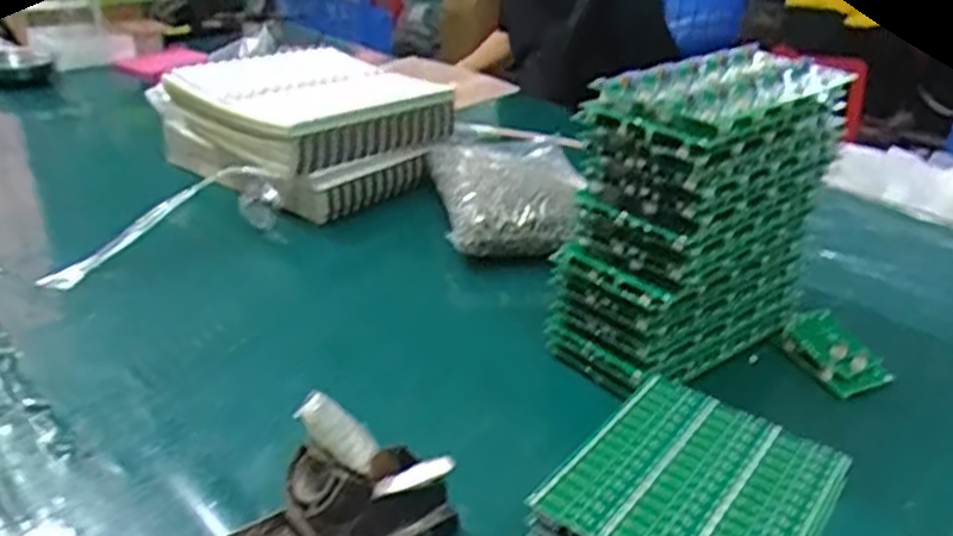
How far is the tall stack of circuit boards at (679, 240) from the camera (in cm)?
67.2
